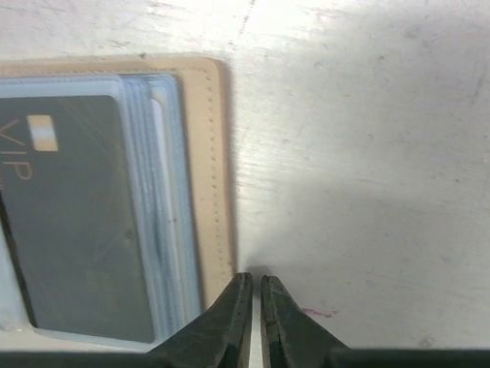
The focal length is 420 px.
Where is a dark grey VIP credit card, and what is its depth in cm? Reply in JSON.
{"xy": [50, 138], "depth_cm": 13.6}
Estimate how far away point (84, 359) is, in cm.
3.2
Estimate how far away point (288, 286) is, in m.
0.151
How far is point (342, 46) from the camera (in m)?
0.119
